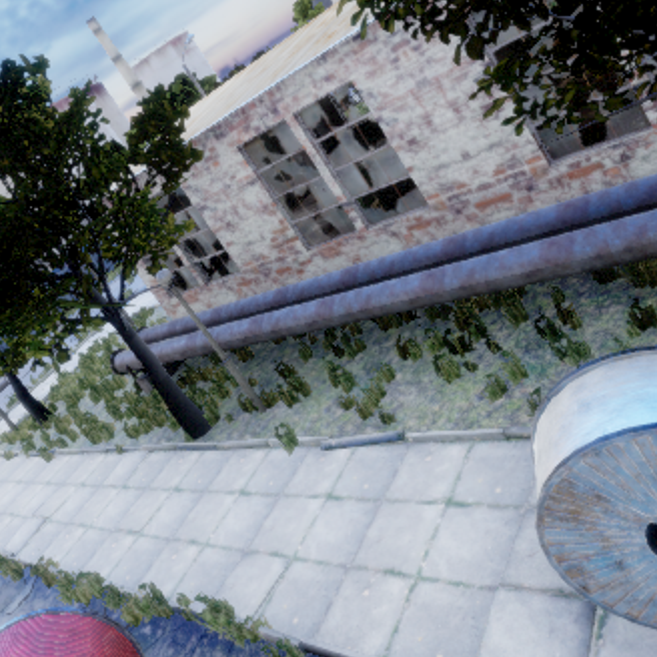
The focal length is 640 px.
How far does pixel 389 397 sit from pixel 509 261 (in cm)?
294

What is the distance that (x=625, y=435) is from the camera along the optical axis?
187 inches

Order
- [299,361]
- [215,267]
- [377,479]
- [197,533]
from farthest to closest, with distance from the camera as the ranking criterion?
[215,267]
[299,361]
[197,533]
[377,479]

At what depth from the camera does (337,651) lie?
7275 millimetres

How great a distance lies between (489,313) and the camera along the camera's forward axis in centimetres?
1124

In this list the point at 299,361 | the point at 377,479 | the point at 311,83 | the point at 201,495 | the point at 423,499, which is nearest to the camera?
the point at 423,499

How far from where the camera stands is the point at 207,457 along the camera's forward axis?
12679 millimetres

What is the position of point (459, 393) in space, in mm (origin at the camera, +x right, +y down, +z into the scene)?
(1845, 861, 9928)

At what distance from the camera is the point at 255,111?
13842 millimetres

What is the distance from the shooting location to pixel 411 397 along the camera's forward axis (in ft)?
34.5

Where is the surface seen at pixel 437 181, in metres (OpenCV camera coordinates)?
(2.14, -3.05, 13.01)

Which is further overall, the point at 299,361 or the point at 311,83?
the point at 299,361

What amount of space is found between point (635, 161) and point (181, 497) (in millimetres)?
9805

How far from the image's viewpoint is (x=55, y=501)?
15036 mm

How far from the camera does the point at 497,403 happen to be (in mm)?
9285

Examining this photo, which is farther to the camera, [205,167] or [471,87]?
[205,167]

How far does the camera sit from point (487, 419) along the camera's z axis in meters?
9.13

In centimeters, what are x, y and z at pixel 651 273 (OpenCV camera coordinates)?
(434, -84, 933)

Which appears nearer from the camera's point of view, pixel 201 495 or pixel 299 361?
pixel 201 495

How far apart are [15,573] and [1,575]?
1.16 m

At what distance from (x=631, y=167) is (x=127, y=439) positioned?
484 inches

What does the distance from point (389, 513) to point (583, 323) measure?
3.84 m

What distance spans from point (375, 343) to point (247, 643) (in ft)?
19.4
